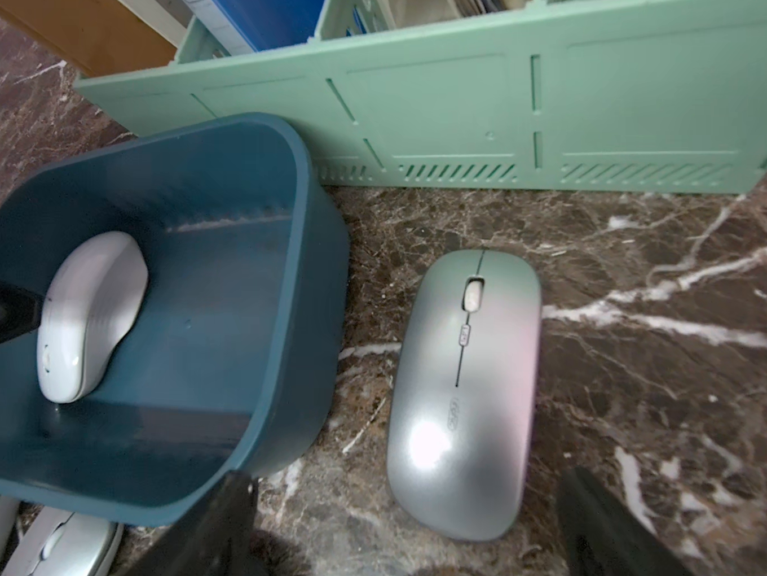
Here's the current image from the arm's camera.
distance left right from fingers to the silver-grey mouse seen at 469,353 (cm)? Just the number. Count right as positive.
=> +2.7
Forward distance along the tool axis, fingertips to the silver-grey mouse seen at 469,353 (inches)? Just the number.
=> 2.4
